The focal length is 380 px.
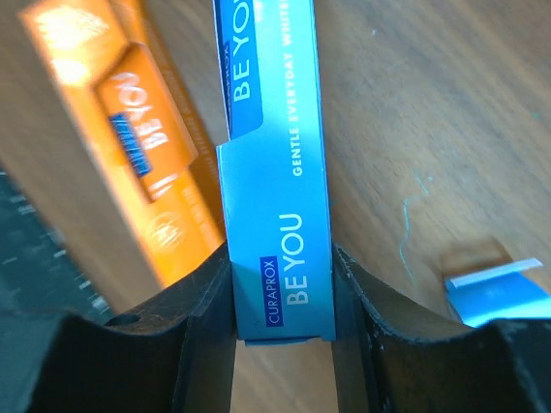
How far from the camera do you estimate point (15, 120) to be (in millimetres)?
214

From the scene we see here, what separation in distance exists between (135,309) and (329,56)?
0.479ft

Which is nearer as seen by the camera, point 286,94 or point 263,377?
point 286,94

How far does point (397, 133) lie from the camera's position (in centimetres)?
17.9

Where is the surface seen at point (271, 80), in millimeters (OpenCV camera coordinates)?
(-1, -38, 116)

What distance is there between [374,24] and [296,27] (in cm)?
7.7

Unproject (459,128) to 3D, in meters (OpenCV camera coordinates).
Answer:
(0.086, -0.037, 0.174)

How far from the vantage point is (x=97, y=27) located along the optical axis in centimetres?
17.0

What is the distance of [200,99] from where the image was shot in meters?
0.193

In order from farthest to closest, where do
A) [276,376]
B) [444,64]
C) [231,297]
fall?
[276,376] > [444,64] > [231,297]

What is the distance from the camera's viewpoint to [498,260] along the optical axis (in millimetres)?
179

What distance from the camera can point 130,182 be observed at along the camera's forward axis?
0.173m

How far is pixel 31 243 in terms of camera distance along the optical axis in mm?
221

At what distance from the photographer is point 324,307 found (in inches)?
4.67

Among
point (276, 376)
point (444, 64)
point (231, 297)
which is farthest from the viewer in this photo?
point (276, 376)

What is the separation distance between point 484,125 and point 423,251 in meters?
0.066

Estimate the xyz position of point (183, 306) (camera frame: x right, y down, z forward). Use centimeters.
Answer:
(-2.0, 2.2, 8.4)

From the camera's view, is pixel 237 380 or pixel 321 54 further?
pixel 237 380

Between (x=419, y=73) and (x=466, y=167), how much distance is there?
4.9 centimetres

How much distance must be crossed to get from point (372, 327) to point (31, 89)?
0.733 feet

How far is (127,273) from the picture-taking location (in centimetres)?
21.5

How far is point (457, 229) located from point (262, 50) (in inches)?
4.98

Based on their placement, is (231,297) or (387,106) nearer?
(231,297)
